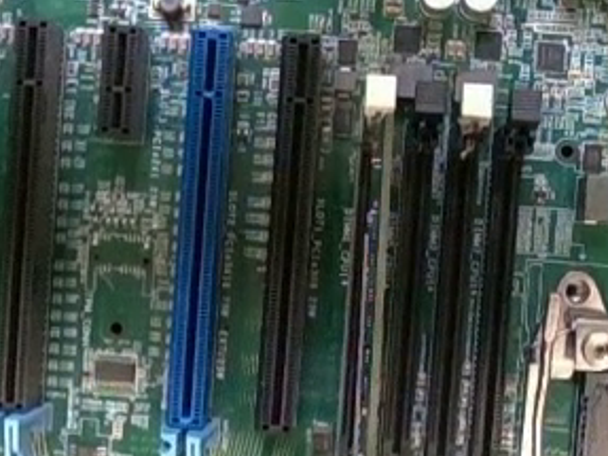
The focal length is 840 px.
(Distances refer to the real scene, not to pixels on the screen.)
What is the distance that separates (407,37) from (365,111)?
2.7cm

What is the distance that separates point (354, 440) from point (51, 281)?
8.1 centimetres

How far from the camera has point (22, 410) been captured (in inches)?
7.44

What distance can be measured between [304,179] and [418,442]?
6.6 cm

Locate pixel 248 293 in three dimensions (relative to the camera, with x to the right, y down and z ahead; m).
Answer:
(-0.013, 0.016, 0.197)

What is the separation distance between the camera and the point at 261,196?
197 mm

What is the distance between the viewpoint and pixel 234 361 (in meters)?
0.20

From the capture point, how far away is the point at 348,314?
19.5 cm

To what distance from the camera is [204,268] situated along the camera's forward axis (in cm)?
18.9

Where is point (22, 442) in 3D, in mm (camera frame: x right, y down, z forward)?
(-64, 49, 186)

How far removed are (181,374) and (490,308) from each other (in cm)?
7.2

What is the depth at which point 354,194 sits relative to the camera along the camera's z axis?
0.640 feet

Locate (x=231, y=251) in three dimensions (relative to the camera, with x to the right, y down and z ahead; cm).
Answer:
(-1.7, 0.6, 19.7)

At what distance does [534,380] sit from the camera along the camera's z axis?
0.19 metres

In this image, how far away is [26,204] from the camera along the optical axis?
0.19 m

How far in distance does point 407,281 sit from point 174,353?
0.06m

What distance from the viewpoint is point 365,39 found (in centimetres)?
19.7

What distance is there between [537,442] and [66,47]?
0.14 meters
